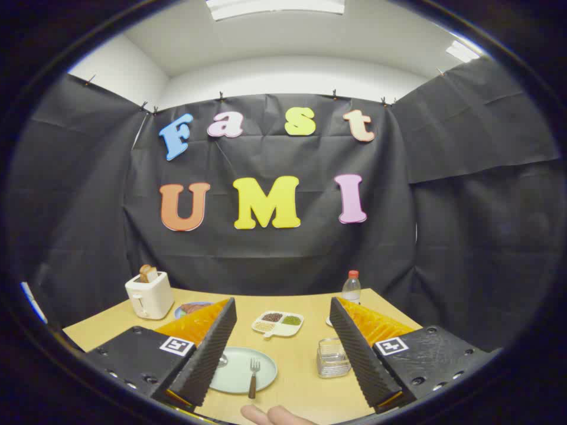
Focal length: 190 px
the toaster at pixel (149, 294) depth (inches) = 17.7
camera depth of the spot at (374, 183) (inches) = 40.1
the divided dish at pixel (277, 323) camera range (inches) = 21.0
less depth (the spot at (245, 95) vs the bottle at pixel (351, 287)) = bottle at pixel (351, 287)
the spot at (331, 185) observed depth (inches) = 40.7
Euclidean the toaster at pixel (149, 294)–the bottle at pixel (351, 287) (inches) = 25.8
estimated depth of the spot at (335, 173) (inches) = 41.2
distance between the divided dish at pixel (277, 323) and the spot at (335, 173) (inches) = 36.1
